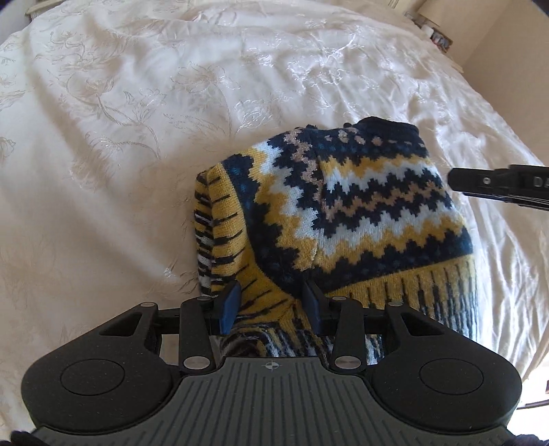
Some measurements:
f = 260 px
depth of the point at column 352, row 266 - 16 cm.
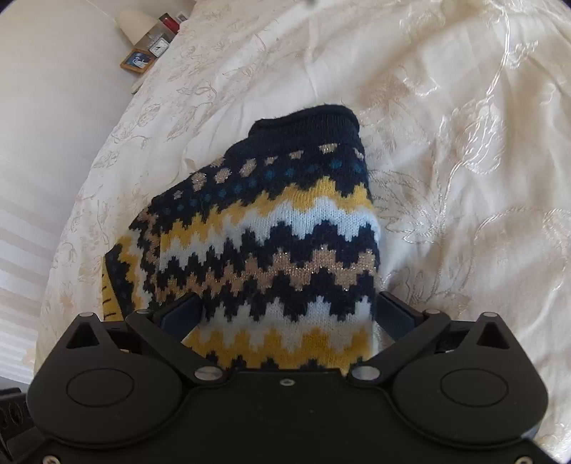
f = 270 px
depth of the point at column 374, row 378 - 5 cm.
